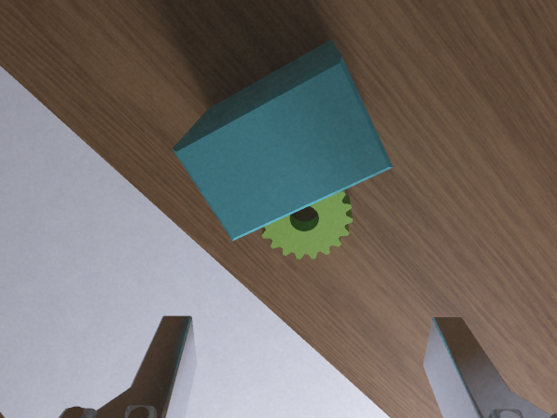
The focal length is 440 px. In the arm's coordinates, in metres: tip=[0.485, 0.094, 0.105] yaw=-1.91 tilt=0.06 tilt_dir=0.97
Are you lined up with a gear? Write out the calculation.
Gear: at (313, 229)
Spot straight below the gripper: (309, 231)
Error right in the image ≈ 0.002 m
Error up in the image ≈ 0.001 m
Image right, in the arm's axes = (cos(yaw), sin(yaw)) = (cos(-1.91), sin(-1.91)) = (-0.333, -0.943)
Image up, in the arm's axes = (-sin(yaw), cos(yaw)) = (0.943, -0.333)
Move = error right × image right + error up × image up = 0.002 × (-0.333, -0.943) + 0.001 × (0.943, -0.333) = (0.000, -0.002) m
New position = tip + move = (0.485, 0.094) + (0.000, -0.002) = (0.485, 0.092) m
Distance to move = √(0.000² + (-0.002)²) = 0.002 m
Lined up (within 0.02 m)? 0.002 < 0.02, so yes
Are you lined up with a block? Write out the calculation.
Block: at (283, 143)
Spot straight below the gripper: (309, 231)
Error right in the image ≈ -0.011 m
Error up in the image ≈ 0.058 m
Image right, in the arm's axes = (cos(yaw), sin(yaw)) = (cos(-1.91), sin(-1.91)) = (-0.333, -0.943)
Image up, in the arm's axes = (-sin(yaw), cos(yaw)) = (0.943, -0.333)
Move = error right × image right + error up × image up = -0.011 × (-0.333, -0.943) + 0.058 × (0.943, -0.333) = (0.058, -0.009) m
New position = tip + move = (0.485, 0.094) + (0.058, -0.009) = (0.543, 0.085) m
Distance to move = √(0.058² + (-0.009)²) = 0.059 m
Lined up (within 0.02 m)? 0.059 ≥ 0.02, so no
